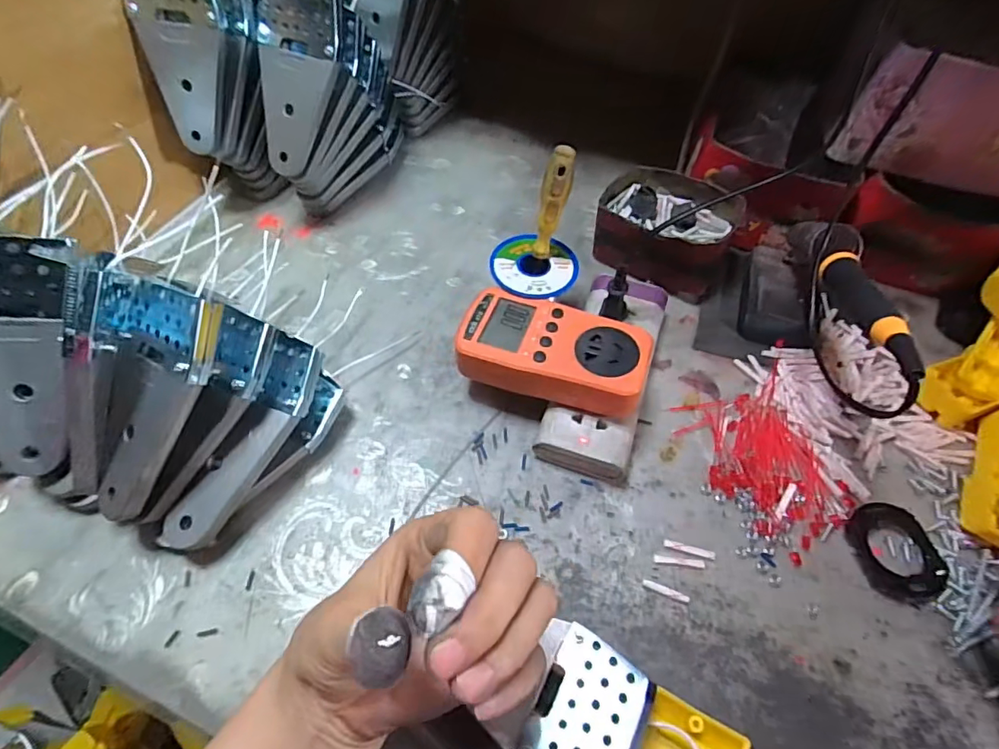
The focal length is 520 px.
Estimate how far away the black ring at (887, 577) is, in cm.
33.2
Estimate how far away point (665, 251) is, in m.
0.436
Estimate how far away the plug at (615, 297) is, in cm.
39.0
